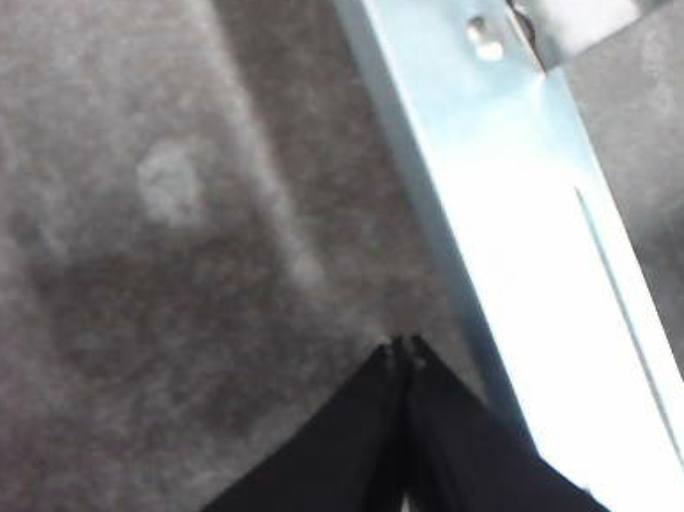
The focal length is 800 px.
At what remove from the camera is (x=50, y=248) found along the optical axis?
123 millimetres

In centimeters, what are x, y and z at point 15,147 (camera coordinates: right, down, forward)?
(-4.8, -1.6, 12.2)

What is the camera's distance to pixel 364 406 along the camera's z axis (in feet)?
0.344

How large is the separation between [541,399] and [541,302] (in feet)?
0.040

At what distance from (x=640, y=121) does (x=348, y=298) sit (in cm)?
9.5

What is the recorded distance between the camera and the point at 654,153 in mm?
195

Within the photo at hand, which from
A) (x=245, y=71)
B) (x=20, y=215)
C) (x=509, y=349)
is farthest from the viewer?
(x=245, y=71)

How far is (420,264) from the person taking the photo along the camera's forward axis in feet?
0.516

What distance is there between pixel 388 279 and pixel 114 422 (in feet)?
0.180

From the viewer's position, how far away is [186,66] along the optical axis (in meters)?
0.137

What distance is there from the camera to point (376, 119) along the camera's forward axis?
0.155m

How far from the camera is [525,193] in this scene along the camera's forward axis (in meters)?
0.102

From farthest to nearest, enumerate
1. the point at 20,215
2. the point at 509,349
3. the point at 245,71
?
the point at 245,71
the point at 20,215
the point at 509,349

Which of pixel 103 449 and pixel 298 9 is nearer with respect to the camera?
pixel 103 449

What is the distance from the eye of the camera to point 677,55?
20.5 cm

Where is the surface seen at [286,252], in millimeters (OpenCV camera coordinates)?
(-10, -1, 142)

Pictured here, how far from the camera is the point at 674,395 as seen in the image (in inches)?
4.58

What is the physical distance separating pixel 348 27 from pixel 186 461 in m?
0.073

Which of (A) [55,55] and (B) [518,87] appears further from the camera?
(A) [55,55]

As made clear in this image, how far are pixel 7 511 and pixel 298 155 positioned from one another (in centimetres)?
7.1

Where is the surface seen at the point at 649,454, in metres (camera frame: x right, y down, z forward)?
(0.043, 0.028, 0.112)

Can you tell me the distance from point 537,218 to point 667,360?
0.032 m
